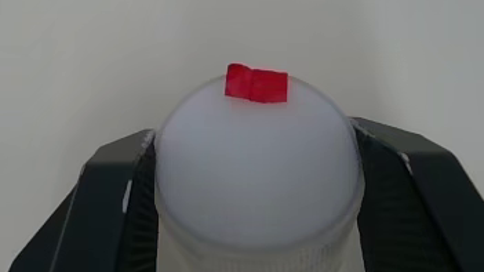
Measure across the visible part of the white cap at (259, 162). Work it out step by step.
Actual span ≈ 2.4 cm
Opposite edges: (259, 102), (259, 250)
Span in the image = 250 − 102 = 148 px
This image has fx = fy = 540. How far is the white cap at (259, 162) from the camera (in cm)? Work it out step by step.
Distance = focal length × actual span / span in the image = 540 × 2.4 / 148 = 8.8 cm
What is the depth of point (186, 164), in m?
0.085
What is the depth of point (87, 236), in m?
0.064
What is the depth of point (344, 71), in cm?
14.1
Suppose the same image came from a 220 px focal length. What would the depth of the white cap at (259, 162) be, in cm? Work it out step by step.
Distance = focal length × actual span / span in the image = 220 × 2.4 / 148 = 3.6 cm
